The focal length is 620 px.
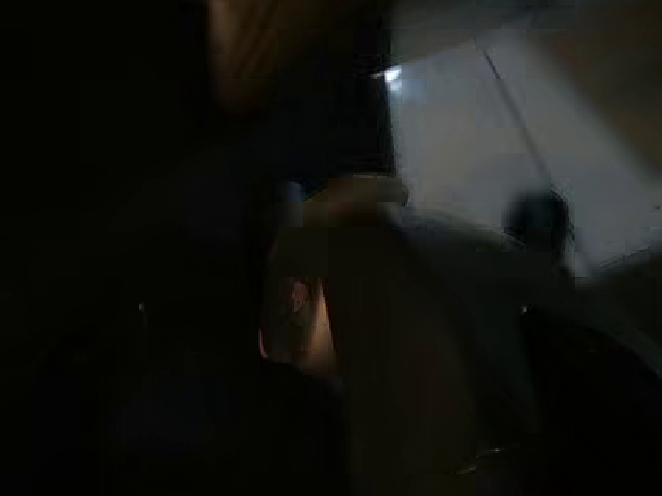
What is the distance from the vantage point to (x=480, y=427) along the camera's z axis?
103 mm

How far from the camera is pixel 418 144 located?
646mm

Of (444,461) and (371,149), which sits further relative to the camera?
(371,149)

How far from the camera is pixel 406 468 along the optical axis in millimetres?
117

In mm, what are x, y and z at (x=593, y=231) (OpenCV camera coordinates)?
(281, -18, 691)

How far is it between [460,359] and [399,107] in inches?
21.42

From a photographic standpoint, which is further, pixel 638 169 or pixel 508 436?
pixel 638 169

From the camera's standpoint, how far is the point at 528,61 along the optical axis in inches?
26.57

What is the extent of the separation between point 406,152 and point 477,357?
539 mm

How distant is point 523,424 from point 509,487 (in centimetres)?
1.0

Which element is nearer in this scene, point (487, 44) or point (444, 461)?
point (444, 461)

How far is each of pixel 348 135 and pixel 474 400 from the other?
0.537 m

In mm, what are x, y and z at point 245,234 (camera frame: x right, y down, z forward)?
(-85, -14, 605)

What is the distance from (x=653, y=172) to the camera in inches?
27.83

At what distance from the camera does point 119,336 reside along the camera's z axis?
9.0 centimetres

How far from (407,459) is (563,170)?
0.622m

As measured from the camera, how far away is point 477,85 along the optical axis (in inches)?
25.93

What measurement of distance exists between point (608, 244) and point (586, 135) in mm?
121

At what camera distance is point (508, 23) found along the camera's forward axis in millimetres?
674

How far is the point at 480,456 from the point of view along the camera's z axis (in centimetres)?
9.9

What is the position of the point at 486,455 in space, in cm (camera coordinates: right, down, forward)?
(2.4, 3.2, 9.9)
